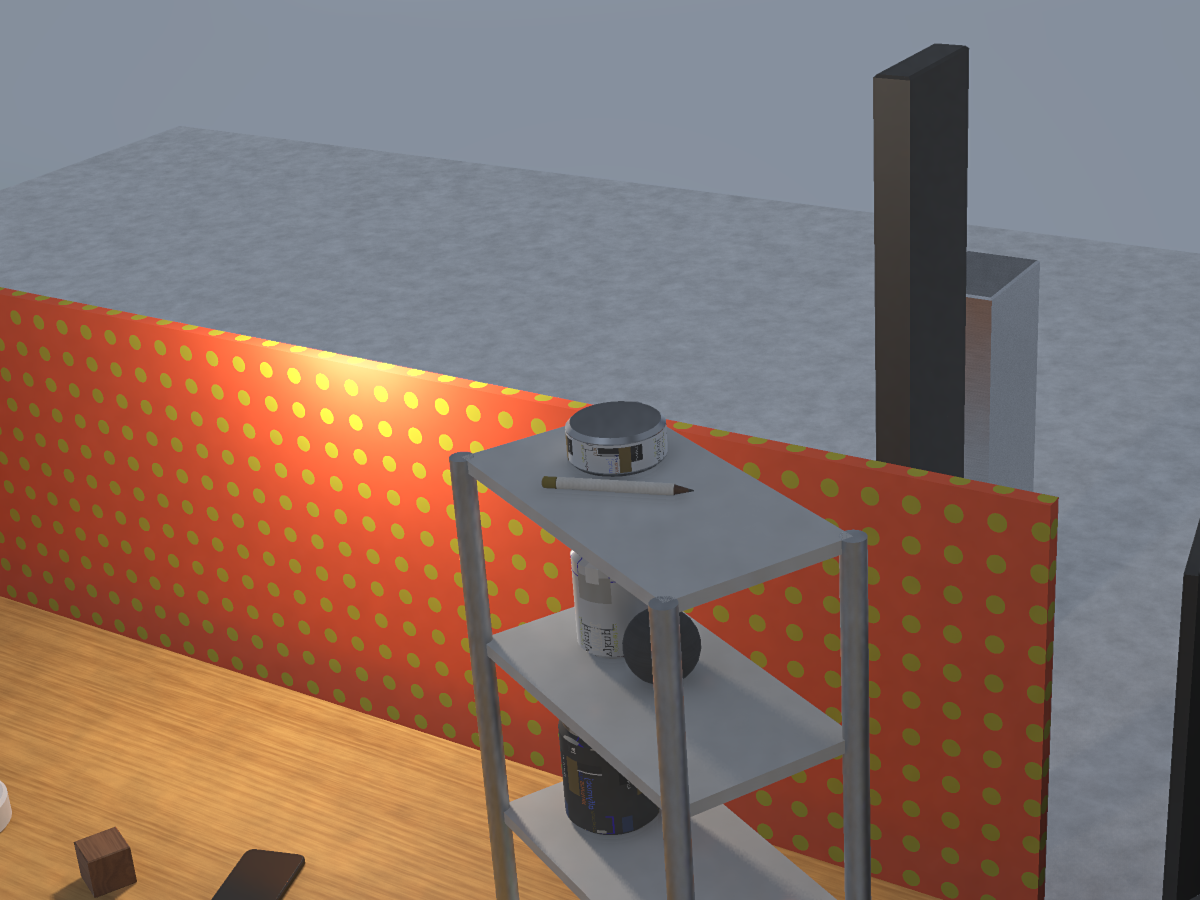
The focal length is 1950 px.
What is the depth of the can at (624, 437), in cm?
163.8
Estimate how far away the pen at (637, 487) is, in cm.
161.4
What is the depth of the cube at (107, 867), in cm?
201.6
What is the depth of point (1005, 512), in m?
1.813
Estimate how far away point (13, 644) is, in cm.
255.7
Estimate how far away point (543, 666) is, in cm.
169.0
